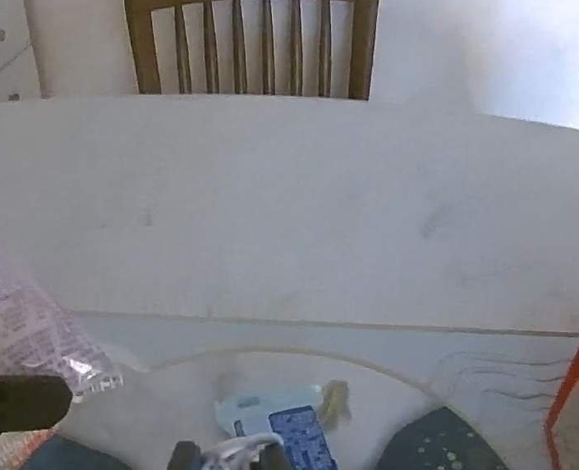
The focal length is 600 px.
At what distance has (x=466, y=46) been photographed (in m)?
1.145

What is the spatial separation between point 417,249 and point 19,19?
3.299ft

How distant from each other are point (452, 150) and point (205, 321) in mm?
272

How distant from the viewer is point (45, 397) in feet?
0.550

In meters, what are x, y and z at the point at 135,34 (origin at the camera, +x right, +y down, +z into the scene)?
(-0.261, -0.357, 1.014)

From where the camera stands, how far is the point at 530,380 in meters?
0.301

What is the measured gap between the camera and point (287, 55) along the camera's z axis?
1.131 m

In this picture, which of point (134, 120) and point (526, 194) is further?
point (134, 120)

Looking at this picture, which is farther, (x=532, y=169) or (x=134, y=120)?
(x=134, y=120)

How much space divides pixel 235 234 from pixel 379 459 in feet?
0.611

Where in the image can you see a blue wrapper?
(287,435)

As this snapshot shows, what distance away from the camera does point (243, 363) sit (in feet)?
1.008

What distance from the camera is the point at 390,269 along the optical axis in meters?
0.371

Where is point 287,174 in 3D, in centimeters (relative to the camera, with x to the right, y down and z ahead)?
(-0.1, -4.6, 45.9)

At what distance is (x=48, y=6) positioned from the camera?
3.663 feet

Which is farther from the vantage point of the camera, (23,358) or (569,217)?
(569,217)

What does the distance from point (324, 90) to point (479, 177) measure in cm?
73.2

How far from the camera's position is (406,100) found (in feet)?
4.009
